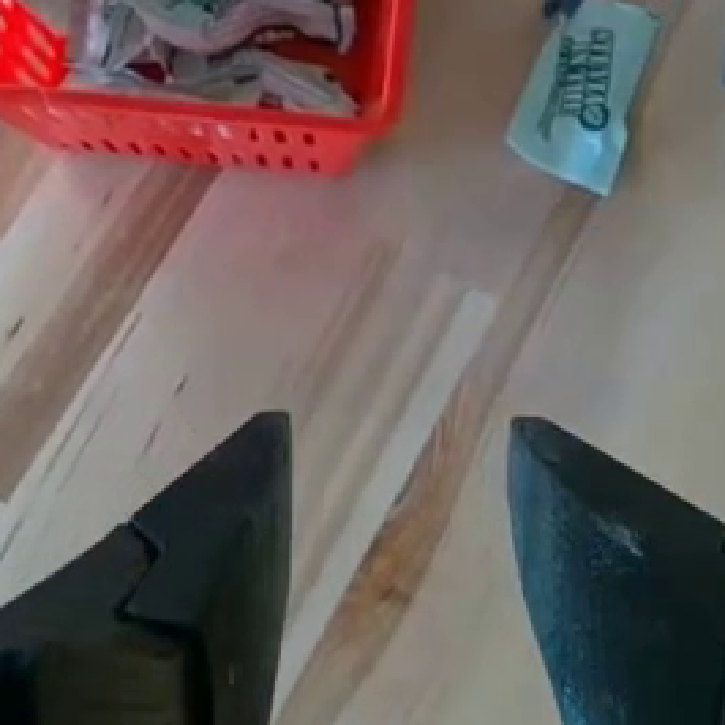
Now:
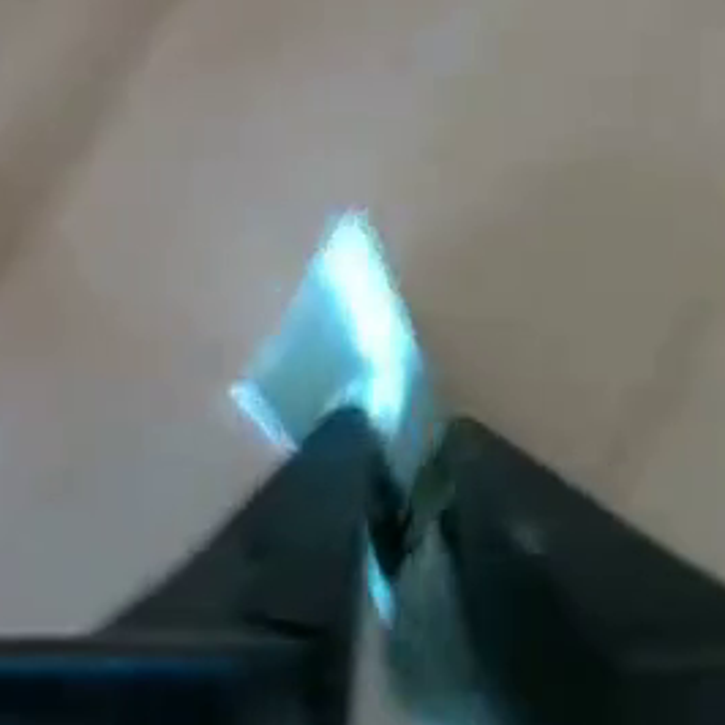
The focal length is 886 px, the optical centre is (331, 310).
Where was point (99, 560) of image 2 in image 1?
[674, 287]
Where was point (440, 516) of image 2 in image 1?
on the gripper
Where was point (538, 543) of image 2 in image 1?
on the gripper
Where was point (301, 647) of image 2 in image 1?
on the gripper
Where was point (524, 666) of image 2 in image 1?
on the gripper
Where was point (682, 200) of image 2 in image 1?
out of view
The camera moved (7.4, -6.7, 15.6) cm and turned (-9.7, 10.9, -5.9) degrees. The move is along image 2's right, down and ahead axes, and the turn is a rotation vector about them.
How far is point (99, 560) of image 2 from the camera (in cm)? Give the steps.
Same point in image 1: (674, 287)
Lens distortion: small
Corrected for the turn = (674, 287) rotated by (9.7, -10.9, 5.9) degrees = (503, 166)
Disparity in x = 503 - 99 = 404 px
Pixels from centre = 503 - 331 = 172 px
Depth = (focal length * move right - pixels from centre * move ahead) / disparity = (886 * 7.4 - 172 * 15.6) / 404 = (6556.4 - 2683.2) / 404 = 3873.2 / 404 = 9.6 cm
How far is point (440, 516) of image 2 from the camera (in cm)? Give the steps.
Same point in image 1: it moves with the camera, so can't triangulate
Depth: about 10.0 cm
